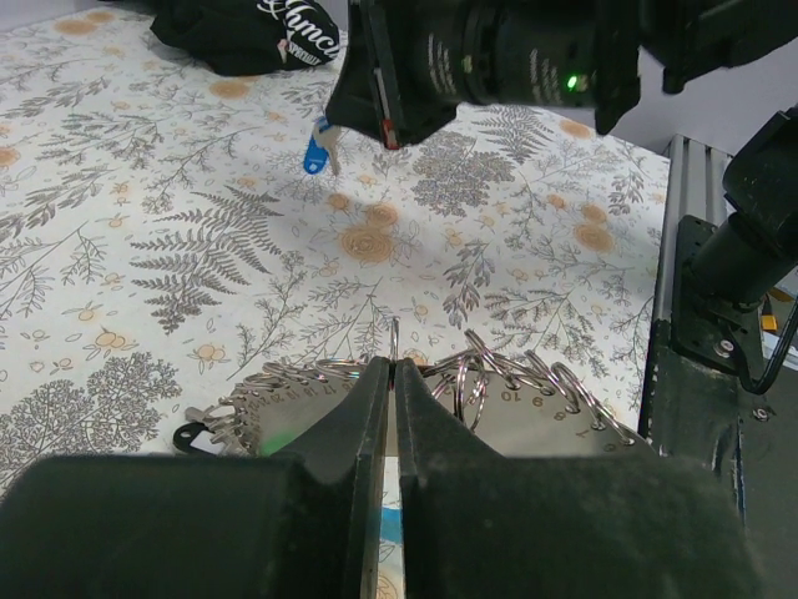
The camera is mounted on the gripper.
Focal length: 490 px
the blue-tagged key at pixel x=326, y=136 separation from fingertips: 27.0 cm
